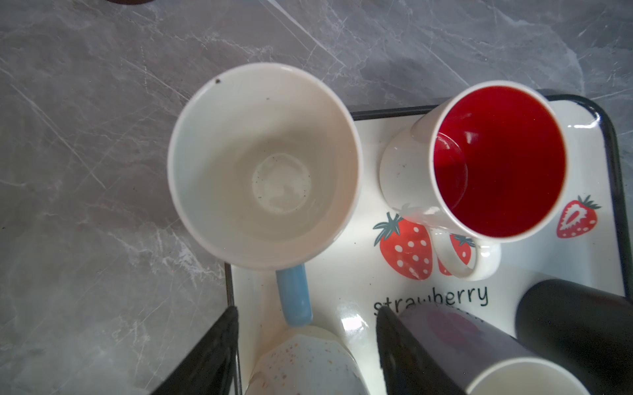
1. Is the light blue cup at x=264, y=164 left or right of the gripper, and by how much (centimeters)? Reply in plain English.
3.7 cm to the left, more or less.
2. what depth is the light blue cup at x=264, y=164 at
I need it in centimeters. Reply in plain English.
Estimated at 19.5 cm.
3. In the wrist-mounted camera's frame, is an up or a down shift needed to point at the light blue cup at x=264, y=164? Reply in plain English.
Up in the wrist-cam view.
